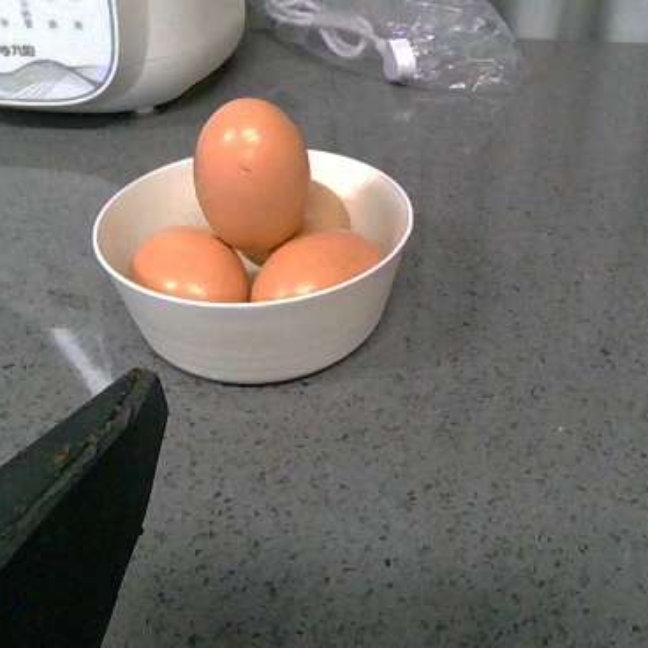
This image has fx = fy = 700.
Verify: width of the top egg > 0.063 metres? (Y/N) N
What is the direct line distance between the white bowl at pixel [256, 331] and the top egg at pixel [252, 173]? Roughly 0.056 metres in a straight line.
Guess how far the white bowl is from the lens. It's roughly 0.226 metres from the lens.
